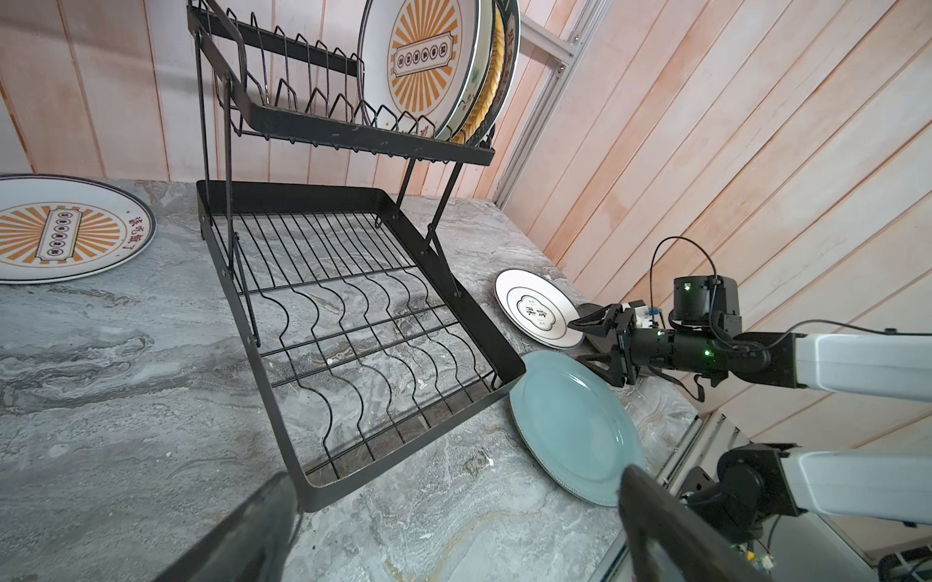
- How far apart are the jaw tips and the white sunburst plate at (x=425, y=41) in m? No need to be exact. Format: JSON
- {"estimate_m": 0.42}
